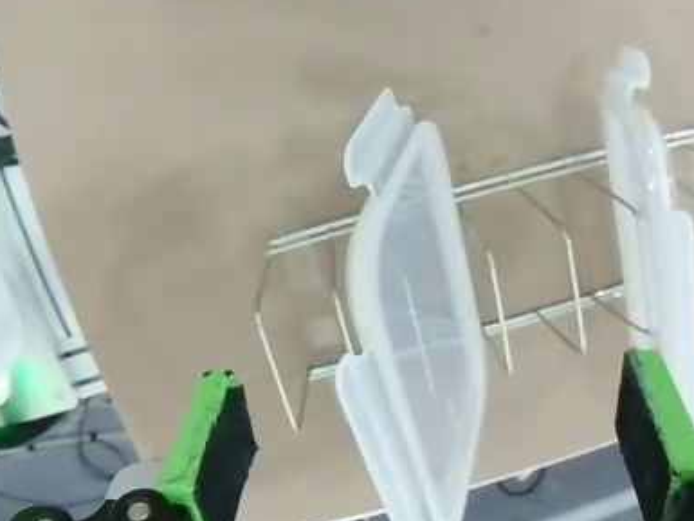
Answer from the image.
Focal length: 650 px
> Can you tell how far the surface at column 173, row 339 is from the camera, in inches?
about 16.2 inches
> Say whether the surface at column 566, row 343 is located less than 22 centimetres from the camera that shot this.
no
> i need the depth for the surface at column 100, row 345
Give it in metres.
about 0.412 metres
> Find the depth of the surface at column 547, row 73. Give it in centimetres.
about 36.3 centimetres
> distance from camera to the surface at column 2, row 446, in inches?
about 21.4 inches
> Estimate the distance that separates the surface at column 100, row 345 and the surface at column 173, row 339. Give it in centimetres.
about 5.2 centimetres
